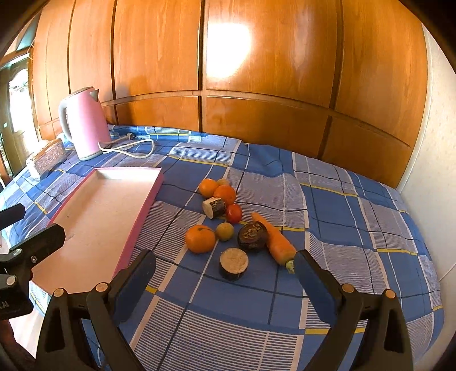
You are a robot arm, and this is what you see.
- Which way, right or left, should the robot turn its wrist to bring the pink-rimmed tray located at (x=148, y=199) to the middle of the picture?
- left
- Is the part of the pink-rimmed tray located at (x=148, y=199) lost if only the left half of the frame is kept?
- no
